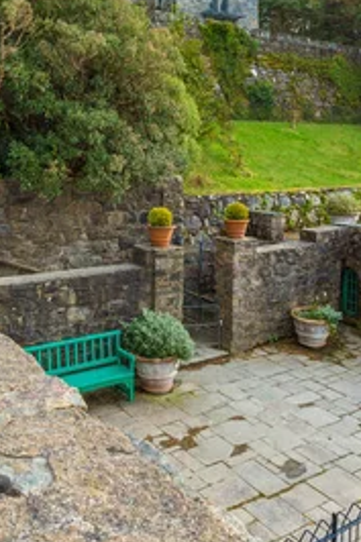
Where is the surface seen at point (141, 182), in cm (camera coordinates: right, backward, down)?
(-77, -1089, -178)

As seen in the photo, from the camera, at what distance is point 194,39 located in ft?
61.6

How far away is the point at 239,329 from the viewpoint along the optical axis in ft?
33.7

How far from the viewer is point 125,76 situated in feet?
32.8

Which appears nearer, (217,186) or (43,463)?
(43,463)

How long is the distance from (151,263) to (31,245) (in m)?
2.52

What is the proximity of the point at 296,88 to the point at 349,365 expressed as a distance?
16.4m

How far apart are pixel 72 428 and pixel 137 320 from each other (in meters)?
7.11

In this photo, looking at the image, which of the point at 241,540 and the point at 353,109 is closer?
the point at 241,540

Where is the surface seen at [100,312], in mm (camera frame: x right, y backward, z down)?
(-1287, -9103, 636)

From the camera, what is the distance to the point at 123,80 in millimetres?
10047

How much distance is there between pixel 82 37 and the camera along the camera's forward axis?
9.01m

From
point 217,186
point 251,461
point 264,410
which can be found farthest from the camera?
point 217,186

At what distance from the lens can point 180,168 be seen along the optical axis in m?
10.8

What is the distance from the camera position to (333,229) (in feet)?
37.9

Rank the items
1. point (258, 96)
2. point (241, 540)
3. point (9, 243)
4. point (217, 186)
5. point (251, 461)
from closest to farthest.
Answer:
point (241, 540)
point (251, 461)
point (9, 243)
point (217, 186)
point (258, 96)

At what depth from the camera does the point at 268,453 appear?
7015 millimetres

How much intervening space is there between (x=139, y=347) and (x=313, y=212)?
7442mm

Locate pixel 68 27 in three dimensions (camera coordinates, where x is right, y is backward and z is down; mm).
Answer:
(-1896, -9013, -4132)

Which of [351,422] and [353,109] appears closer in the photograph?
[351,422]

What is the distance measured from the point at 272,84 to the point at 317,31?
16177 millimetres

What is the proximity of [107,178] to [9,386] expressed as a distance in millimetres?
8352

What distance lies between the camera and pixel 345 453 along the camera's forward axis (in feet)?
23.2
